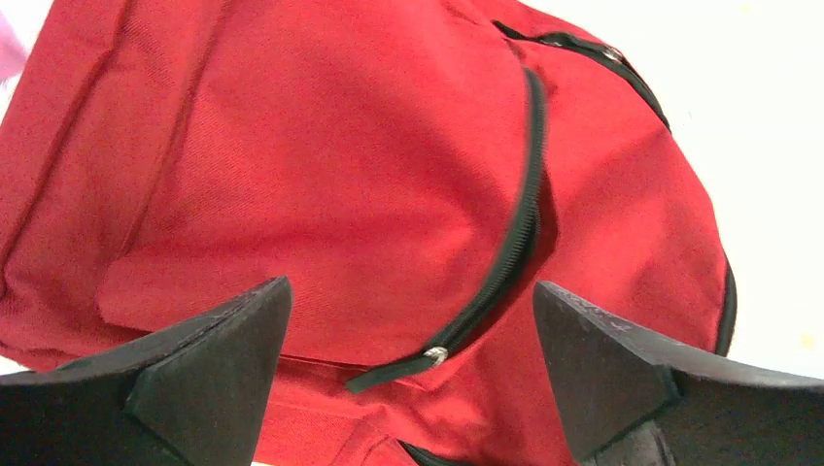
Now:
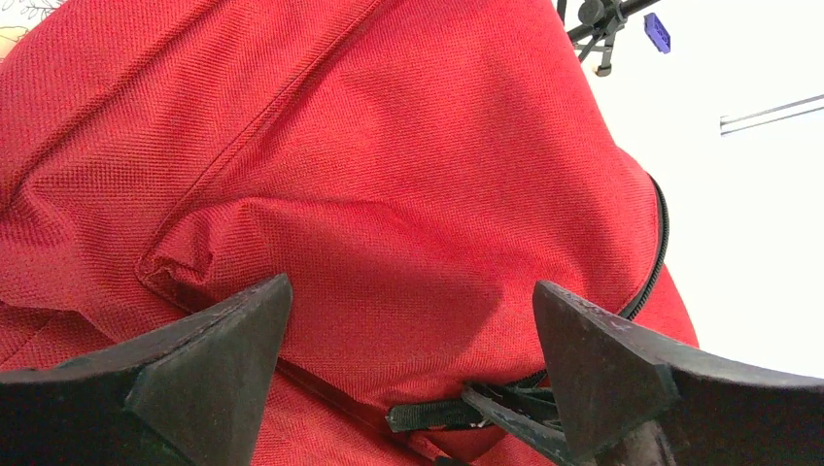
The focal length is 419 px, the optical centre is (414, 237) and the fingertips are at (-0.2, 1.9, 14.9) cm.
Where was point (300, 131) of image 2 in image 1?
[191, 163]
